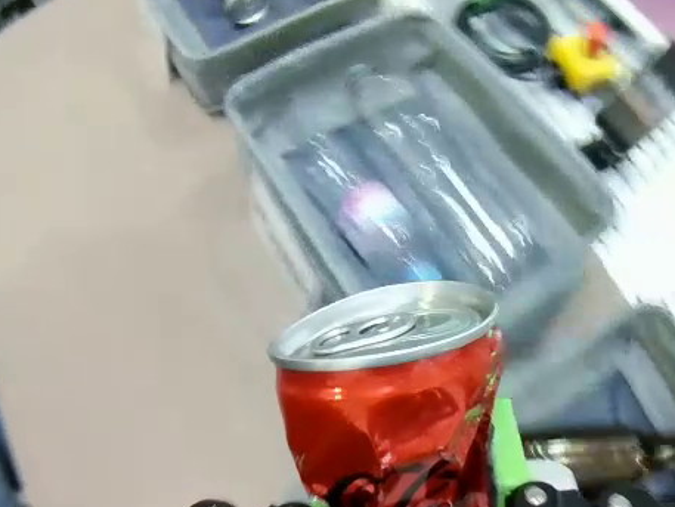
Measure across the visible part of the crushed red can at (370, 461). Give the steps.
Physical size: about 4.2 cm
Opposite edges: (301, 472), (487, 444)
Apparent size = sqrt((487 - 301)^2 + (472 - 444)^2) = 188 px
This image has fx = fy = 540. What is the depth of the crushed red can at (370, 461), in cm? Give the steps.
Depth = focal length * physical size / apparent size = 540 * 4.2 / 188 = 12.1 cm
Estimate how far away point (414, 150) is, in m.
0.502
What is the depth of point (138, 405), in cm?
45.3
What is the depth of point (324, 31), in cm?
48.7
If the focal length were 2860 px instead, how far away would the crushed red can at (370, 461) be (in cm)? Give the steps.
Depth = focal length * physical size / apparent size = 2860 * 4.2 / 188 = 63.9 cm
